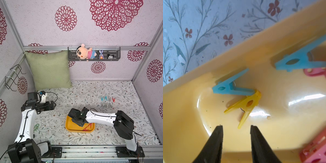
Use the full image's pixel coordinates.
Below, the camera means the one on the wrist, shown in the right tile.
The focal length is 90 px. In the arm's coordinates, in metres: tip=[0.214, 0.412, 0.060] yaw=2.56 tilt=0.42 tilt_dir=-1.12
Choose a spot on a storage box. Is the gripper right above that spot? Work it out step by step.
Storage box: pixel (170, 113)
Where the gripper would land: (245, 112)
Gap right in the picture ≈ -0.090 m
Gap up in the picture ≈ 0.003 m
Picture right, in the arm's axes = (cos(yaw), sin(yaw)) = (cos(2.56), sin(2.56)) = (-0.836, 0.549)
Picture up, in the arm's axes = (-sin(yaw), cos(yaw)) = (-0.549, -0.836)
Move = gap right × picture right + gap up × picture up = -0.090 × (-0.836, 0.549) + 0.003 × (-0.549, -0.836) = (0.074, -0.052) m
Target = tip + move = (0.214, 0.412) + (0.074, -0.052) = (0.288, 0.360) m
Length of the move = √(0.074² + (-0.052)²) = 0.090 m
Lined up (within 0.02 m)? 0.090 ≥ 0.02, so no
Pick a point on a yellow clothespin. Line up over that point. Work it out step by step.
Yellow clothespin: pixel (249, 103)
Where the gripper would land: (245, 112)
Gap right in the picture ≈ 0.005 m
Gap up in the picture ≈ 0.015 m
Picture right, in the arm's axes = (cos(yaw), sin(yaw)) = (cos(2.56), sin(2.56)) = (-0.836, 0.549)
Picture up, in the arm's axes = (-sin(yaw), cos(yaw)) = (-0.549, -0.836)
Move = gap right × picture right + gap up × picture up = 0.005 × (-0.836, 0.549) + 0.015 × (-0.549, -0.836) = (-0.012, -0.010) m
Target = tip + move = (0.214, 0.412) + (-0.012, -0.010) = (0.202, 0.402) m
Length of the move = √((-0.012)² + (-0.010)²) = 0.016 m
Lined up before moving (within 0.02 m)? 0.016 < 0.02, so yes
